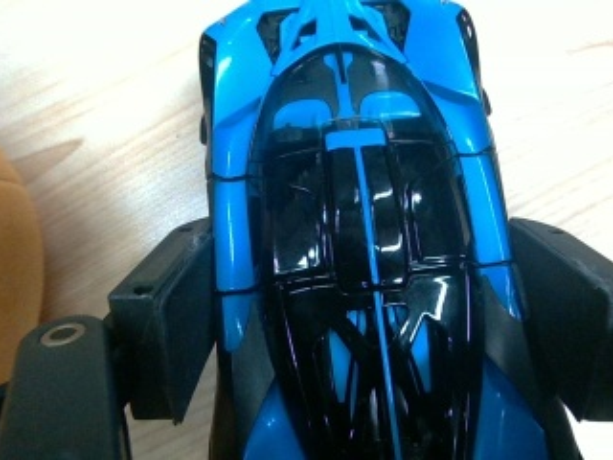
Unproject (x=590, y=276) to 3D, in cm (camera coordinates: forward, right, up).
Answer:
(6.4, 4.6, -0.8)

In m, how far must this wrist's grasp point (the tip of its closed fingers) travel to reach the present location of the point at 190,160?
0.062

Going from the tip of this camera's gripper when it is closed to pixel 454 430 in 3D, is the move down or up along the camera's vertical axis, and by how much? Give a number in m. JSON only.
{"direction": "down", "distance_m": 0.027}

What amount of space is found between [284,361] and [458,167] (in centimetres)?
5.0

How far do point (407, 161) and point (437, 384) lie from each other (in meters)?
0.041

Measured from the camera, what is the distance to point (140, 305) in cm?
6.4

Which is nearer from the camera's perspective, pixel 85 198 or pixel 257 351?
pixel 257 351

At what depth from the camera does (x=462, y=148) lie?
0.270 feet

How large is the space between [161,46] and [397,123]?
3.97 inches

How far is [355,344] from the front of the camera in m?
0.072

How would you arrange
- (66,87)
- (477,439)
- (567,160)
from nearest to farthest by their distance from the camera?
(477,439), (567,160), (66,87)

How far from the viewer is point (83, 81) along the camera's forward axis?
0.143m

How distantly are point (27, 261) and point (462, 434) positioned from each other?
3.82 inches

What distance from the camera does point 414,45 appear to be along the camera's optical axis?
0.288 feet

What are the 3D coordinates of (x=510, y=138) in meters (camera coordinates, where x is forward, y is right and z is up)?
(0.125, 0.063, 0.028)

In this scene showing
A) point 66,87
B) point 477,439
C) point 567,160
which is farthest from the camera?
point 66,87

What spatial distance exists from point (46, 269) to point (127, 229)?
26mm

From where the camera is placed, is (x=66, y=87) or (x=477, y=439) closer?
(x=477, y=439)

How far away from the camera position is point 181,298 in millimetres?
71

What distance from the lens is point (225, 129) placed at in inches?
3.43

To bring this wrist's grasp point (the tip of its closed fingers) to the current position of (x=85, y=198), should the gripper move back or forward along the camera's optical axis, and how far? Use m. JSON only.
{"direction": "forward", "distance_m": 0.019}

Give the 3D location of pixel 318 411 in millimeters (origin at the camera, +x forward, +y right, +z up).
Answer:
(71, 2, -31)

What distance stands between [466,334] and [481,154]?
0.117ft

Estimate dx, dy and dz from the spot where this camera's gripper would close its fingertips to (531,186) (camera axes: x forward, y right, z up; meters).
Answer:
(0.008, 0.052, 0.020)

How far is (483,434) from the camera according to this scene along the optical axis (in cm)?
6.9

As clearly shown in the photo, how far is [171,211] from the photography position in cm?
12.8
